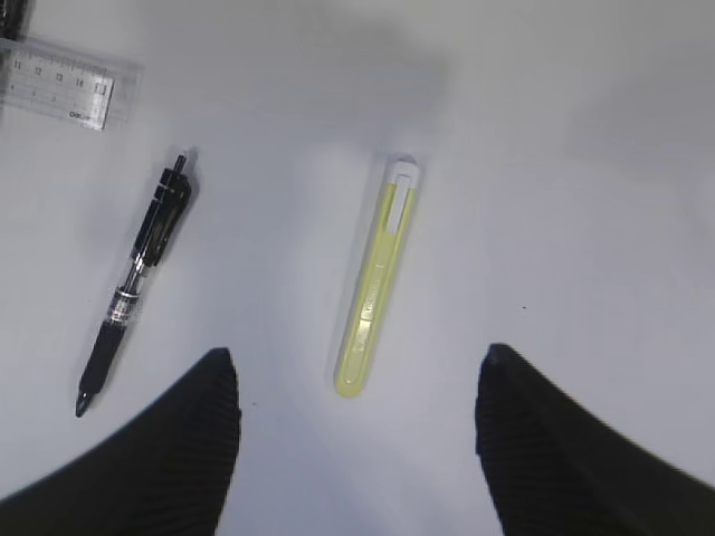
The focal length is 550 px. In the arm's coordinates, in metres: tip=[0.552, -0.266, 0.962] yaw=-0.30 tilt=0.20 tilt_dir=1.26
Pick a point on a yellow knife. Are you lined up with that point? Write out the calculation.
Yellow knife: pixel (379, 274)
Spot straight below the gripper: (347, 222)
Error right in the picture ~ 0.016 m
Error up in the picture ~ -0.025 m
Picture right, in the arm's axes = (cos(yaw), sin(yaw)) = (cos(-0.30), sin(-0.30)) = (0.955, -0.296)
Picture up, in the arm's axes = (-sin(yaw), cos(yaw)) = (0.296, 0.955)
Move = error right * picture right + error up * picture up = 0.016 * (0.955, -0.296) + (-0.025) * (0.296, 0.955) = (0.008, -0.029) m
New position = tip + move = (0.552, -0.266) + (0.008, -0.029) = (0.560, -0.295) m
Length of the move = sqrt(0.008**2 + (-0.029)**2) = 0.030 m
Lined up (within 0.02 m)? 0.030 >= 0.02, so no
